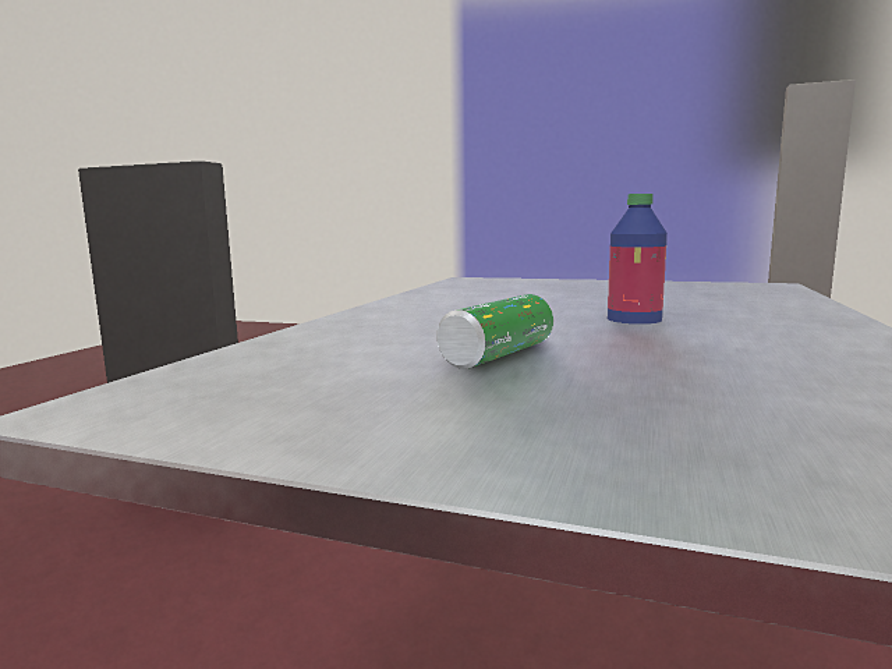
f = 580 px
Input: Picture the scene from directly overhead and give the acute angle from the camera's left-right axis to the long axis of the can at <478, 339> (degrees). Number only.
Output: 52
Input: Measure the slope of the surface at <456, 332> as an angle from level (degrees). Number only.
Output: 90
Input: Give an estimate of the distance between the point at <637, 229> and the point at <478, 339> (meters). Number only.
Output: 0.316
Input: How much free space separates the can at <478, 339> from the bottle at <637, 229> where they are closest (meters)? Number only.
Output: 0.165
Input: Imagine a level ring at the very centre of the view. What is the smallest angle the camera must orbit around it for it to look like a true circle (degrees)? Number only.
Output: 79
